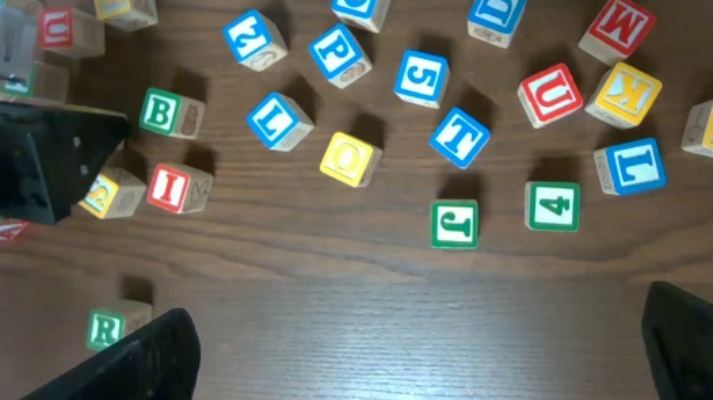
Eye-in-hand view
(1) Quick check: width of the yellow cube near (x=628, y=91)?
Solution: Close to 3.3cm.
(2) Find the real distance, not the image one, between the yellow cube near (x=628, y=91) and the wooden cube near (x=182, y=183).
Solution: That's roughly 31.0cm.
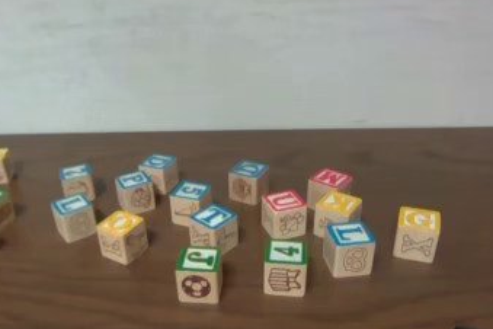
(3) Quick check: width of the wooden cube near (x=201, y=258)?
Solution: Close to 3.2cm.
